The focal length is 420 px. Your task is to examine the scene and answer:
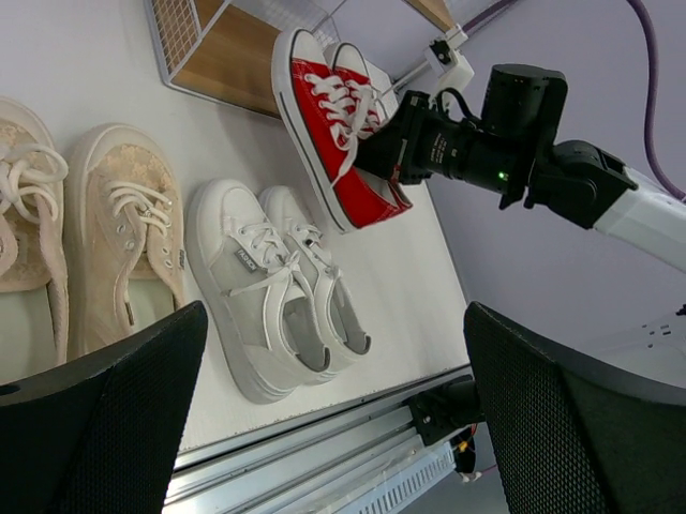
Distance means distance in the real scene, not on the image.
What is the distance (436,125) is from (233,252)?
0.248 meters

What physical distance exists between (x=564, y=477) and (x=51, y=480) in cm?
9.4

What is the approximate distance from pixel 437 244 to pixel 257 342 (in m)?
0.573

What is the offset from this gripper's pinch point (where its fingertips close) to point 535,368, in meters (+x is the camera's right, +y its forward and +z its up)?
(0.047, -0.054, -0.007)

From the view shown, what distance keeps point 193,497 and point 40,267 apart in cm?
21.9

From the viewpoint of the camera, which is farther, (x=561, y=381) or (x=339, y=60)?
(x=339, y=60)

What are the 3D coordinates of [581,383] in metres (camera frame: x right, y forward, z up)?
(0.044, 0.078, -0.023)

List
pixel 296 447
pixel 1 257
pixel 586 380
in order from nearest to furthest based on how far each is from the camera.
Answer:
pixel 586 380 < pixel 1 257 < pixel 296 447

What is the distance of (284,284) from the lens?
1.326 ft

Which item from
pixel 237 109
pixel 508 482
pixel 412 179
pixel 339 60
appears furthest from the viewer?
pixel 237 109

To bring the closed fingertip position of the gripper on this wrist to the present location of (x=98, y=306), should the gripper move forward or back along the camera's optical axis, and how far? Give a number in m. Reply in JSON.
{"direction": "forward", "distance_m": 0.139}

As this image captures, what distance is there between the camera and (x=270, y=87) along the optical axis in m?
0.614

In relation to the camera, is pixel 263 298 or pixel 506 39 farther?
pixel 506 39

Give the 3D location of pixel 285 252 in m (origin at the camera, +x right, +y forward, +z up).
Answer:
(-0.059, 0.429, 0.007)

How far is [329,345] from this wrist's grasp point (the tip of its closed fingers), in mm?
282

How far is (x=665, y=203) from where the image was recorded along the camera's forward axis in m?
0.384

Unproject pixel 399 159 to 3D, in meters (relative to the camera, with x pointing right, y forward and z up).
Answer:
(0.061, 0.462, 0.110)

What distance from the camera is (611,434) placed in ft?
0.228

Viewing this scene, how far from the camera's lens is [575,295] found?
83.8 centimetres

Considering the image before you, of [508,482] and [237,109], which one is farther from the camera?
[237,109]

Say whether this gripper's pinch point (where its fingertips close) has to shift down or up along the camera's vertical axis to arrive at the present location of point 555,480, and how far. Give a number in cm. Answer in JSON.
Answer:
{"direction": "down", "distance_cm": 2.8}

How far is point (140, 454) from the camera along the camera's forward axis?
9.9 cm

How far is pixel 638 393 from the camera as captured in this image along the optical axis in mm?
68

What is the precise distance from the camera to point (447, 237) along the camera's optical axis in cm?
101.2

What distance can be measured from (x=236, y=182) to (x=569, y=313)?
2.354 ft

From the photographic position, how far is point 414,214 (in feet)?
2.799
